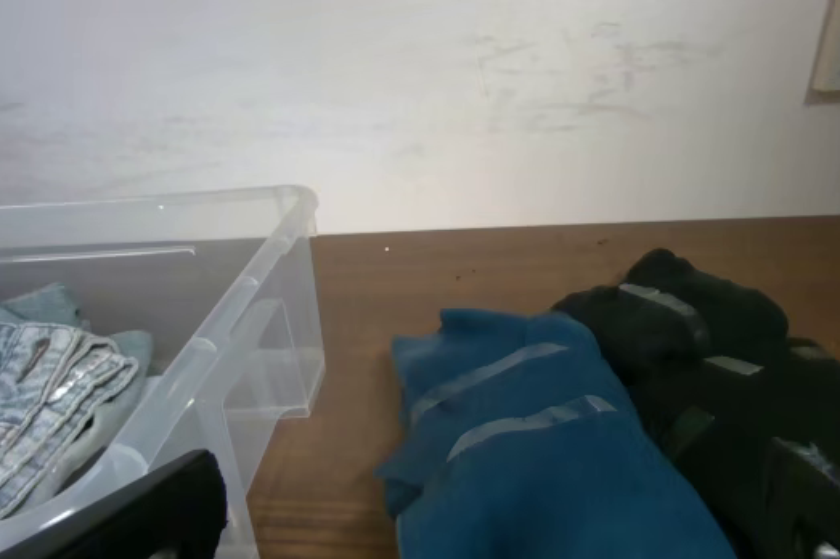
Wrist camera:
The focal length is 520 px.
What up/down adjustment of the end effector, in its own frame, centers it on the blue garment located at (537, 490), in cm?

down: 8.3

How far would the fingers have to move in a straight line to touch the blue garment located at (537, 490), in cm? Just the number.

11.7

